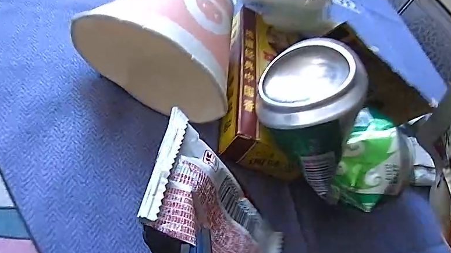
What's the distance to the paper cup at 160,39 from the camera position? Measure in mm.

Maybe 156 mm.

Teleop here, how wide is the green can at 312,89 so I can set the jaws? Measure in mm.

It's about 45 mm across.

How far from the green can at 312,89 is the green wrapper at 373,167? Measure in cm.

About 6.1 cm, straight-line.

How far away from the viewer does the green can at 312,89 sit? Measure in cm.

Roughly 15.1 cm.

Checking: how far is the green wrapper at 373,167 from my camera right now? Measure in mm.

Somewhere near 173 mm.

